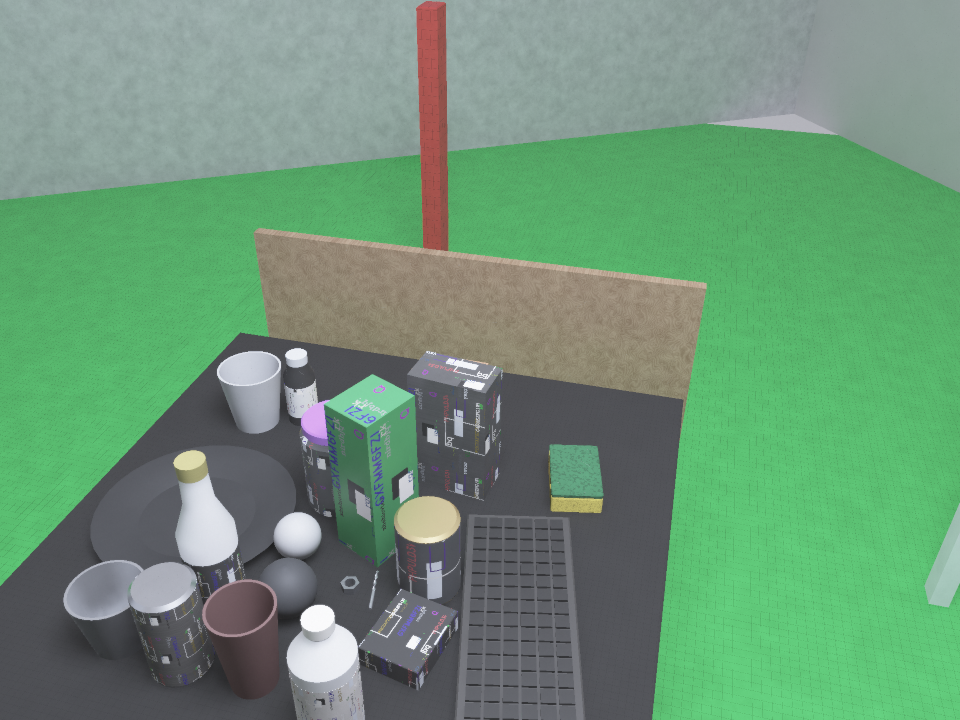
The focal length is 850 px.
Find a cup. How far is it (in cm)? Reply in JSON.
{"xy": [250, 649], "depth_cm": 82.7}
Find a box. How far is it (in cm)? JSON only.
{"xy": [457, 423], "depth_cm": 107.7}
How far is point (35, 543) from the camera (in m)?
2.192
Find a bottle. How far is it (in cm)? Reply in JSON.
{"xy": [205, 528], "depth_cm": 86.1}
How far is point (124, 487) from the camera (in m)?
1.125
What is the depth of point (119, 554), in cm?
102.7
